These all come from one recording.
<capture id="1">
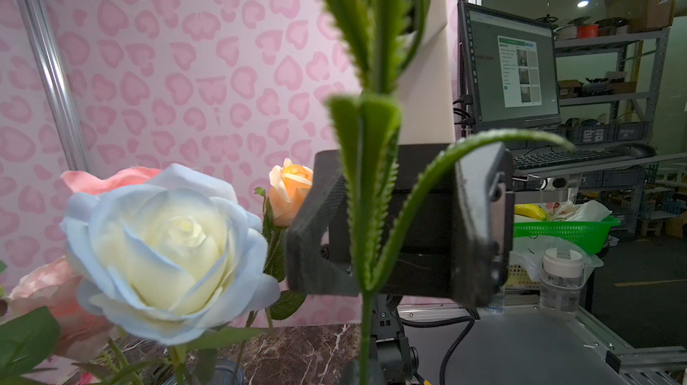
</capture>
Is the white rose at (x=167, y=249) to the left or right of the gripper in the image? left
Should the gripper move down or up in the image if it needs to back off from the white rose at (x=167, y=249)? down
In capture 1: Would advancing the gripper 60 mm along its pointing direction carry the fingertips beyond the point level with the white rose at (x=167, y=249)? yes
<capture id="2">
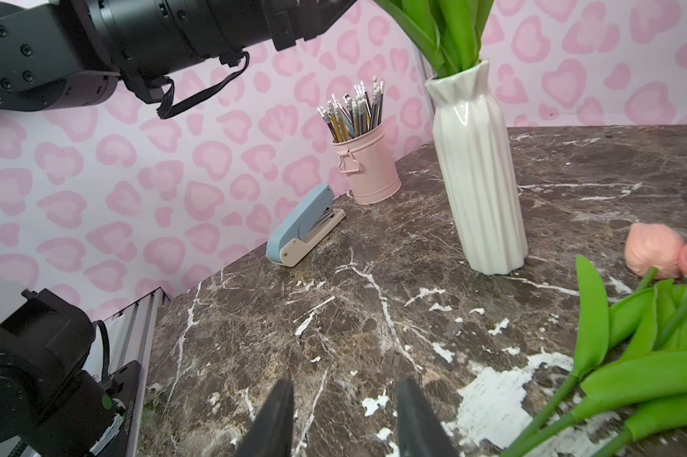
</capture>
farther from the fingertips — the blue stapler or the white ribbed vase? blue stapler
